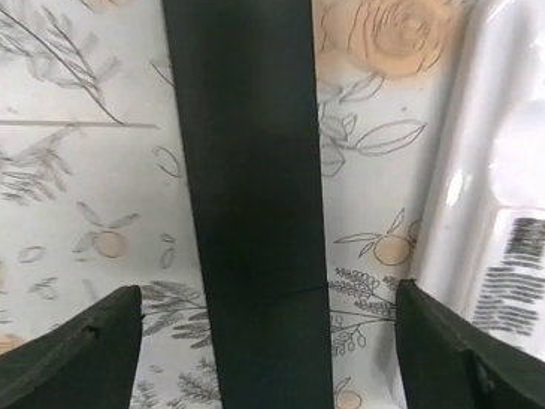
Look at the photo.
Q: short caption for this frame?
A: Long black object on a botanical-print surface
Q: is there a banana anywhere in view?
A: No
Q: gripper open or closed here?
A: Open
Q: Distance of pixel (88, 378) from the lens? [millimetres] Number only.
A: 108
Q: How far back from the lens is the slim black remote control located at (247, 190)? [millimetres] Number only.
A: 173
